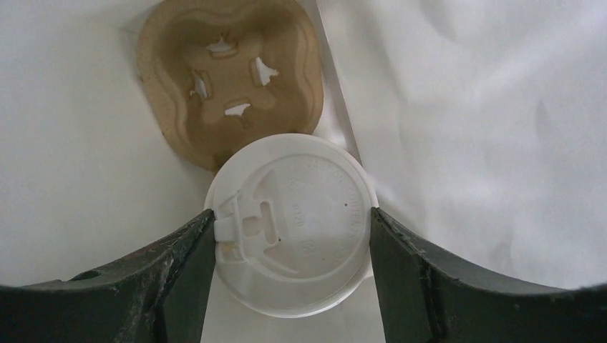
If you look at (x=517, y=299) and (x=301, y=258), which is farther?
(x=301, y=258)

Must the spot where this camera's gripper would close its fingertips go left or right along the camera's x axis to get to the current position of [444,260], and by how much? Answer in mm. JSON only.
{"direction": "right", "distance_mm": 44}

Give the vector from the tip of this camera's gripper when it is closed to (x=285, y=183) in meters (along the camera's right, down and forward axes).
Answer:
(-0.004, -0.016, -0.014)

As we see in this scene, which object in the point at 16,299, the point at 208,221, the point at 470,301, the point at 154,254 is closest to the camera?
the point at 16,299

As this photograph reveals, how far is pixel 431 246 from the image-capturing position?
0.100m

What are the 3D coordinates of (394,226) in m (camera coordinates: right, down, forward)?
(0.035, 0.020, 0.120)

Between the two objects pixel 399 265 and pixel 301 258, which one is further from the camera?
pixel 301 258

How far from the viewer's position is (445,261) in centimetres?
8.6

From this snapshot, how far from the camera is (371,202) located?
0.451ft

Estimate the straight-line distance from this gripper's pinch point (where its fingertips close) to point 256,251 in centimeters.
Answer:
2.5

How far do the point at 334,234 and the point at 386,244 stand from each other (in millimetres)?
25

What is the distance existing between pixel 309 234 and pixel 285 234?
11 mm

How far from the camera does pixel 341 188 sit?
136 mm

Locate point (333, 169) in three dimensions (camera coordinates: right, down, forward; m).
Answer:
(0.013, -0.002, 0.134)

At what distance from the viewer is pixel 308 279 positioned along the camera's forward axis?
140 millimetres

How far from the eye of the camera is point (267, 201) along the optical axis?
13.6 centimetres

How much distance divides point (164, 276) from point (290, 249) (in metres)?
0.063

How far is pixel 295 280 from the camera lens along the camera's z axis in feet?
0.456

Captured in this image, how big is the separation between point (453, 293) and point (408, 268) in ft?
0.092

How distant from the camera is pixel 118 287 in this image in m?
0.064

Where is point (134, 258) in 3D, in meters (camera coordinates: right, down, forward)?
(-0.049, 0.024, 0.088)

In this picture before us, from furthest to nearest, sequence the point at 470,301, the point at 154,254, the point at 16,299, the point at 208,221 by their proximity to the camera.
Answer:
the point at 208,221 → the point at 154,254 → the point at 470,301 → the point at 16,299

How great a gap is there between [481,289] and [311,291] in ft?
0.291

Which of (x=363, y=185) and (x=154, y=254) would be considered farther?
(x=363, y=185)

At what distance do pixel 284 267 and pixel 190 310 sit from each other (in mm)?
46

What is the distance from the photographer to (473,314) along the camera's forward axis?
0.061m
